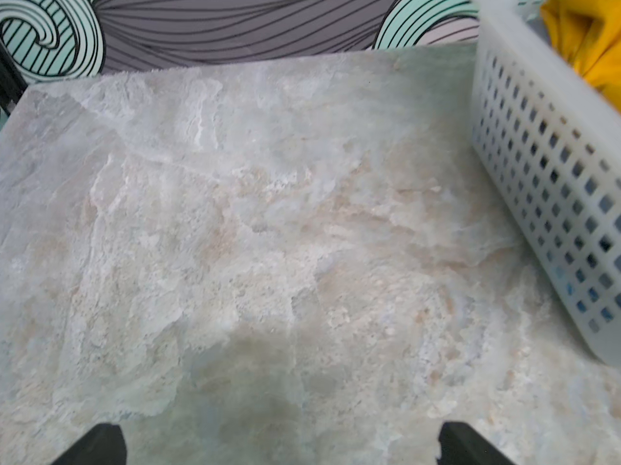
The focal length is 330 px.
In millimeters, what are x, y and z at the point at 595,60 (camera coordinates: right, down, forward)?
(159, -90, 205)

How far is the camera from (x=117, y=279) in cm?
20.6

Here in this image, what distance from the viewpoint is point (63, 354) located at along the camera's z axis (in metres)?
0.18

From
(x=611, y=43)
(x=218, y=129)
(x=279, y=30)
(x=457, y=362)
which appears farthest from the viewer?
(x=279, y=30)

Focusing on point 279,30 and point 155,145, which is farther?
point 279,30

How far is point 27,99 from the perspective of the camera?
33.1 centimetres

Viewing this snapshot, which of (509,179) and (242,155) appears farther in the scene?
(242,155)

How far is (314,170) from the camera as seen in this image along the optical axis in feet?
0.89

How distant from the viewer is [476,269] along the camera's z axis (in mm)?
219

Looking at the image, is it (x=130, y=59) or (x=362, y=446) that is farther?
(x=130, y=59)

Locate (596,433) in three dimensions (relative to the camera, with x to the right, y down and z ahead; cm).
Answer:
(13.7, 9.1, 16.7)

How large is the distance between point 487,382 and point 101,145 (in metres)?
0.34

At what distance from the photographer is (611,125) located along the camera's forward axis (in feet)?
0.44

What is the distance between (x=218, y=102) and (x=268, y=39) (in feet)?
0.41

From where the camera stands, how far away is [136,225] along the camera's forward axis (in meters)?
0.23

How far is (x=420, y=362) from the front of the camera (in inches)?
7.17

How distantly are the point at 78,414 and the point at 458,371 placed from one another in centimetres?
20.4

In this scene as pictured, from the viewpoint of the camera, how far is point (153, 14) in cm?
36.5

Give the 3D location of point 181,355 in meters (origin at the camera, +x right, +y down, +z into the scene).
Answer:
(-0.075, 0.066, 0.179)

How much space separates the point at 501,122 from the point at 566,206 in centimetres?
6.9

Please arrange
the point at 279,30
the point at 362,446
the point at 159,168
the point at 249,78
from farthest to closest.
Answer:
the point at 279,30, the point at 249,78, the point at 159,168, the point at 362,446

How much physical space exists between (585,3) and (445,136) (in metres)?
0.11

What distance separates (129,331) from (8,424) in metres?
0.07
